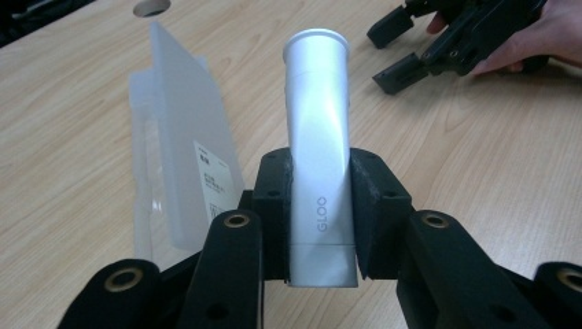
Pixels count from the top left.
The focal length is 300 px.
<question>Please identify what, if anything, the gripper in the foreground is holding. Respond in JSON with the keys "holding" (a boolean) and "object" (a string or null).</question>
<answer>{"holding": true, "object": "white cylindrical tube labelled GLOO"}</answer>
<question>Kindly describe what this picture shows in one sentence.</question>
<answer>A black gripper holds a white tube marked "GLOO" above a wood-grain table, with an open translucent plastic case to the left and a hand beside another black gripper-like device at the upper right.</answer>
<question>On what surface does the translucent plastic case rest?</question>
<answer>The translucent plastic case rests on a table with a light wood-grain surface.</answer>
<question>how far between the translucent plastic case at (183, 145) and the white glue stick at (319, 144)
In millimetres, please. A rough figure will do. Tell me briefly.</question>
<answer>Close to 80 mm.</answer>
